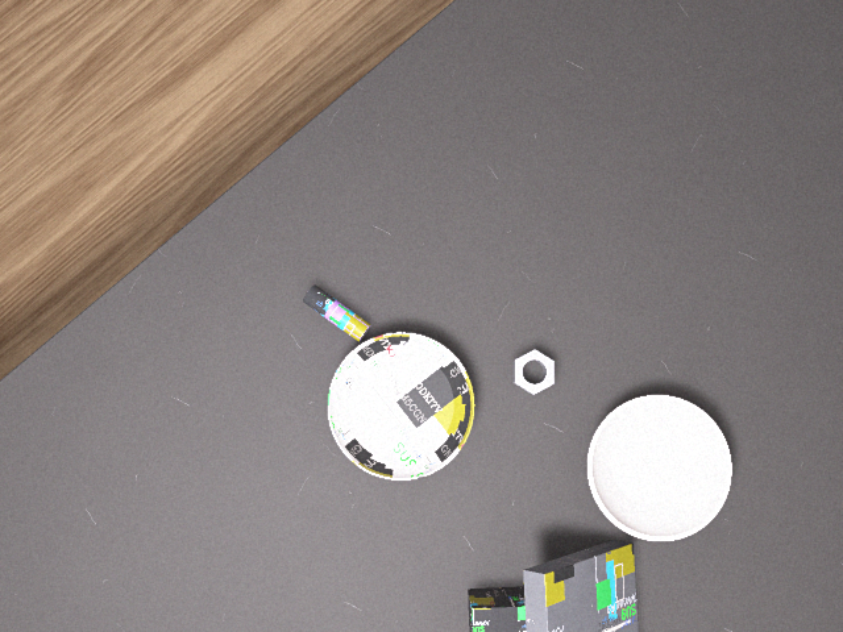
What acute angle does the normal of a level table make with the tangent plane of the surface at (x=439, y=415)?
approx. 90°
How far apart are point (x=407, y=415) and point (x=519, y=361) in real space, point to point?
approx. 4.9 in
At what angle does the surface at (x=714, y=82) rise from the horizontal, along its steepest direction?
approx. 0°
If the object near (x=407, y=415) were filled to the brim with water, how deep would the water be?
approx. 1.1 in
